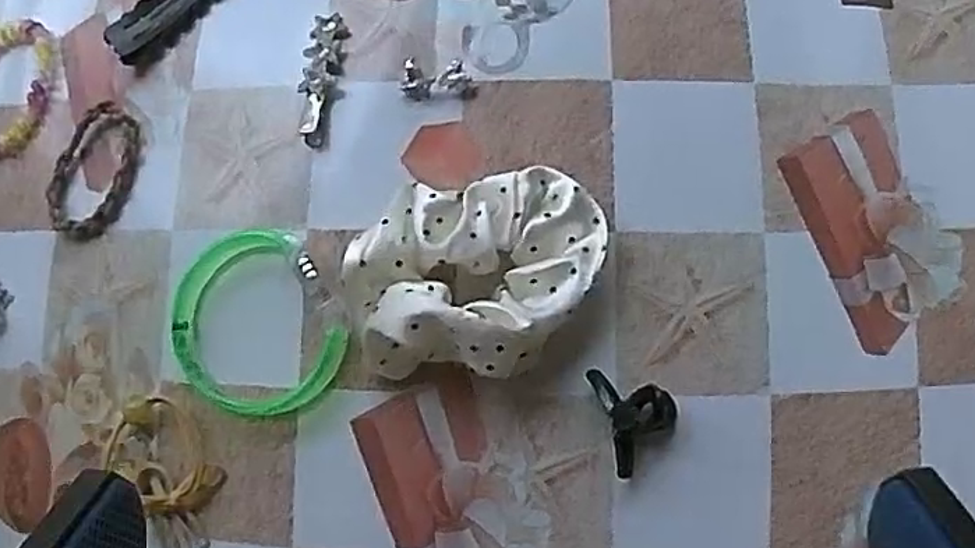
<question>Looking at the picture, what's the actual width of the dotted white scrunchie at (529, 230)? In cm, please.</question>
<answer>My estimate is 7.2 cm.</answer>
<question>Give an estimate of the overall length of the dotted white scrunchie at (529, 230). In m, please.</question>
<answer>It measures roughly 0.101 m.</answer>
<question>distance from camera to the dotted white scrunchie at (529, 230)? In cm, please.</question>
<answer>Somewhere near 32.8 cm.</answer>
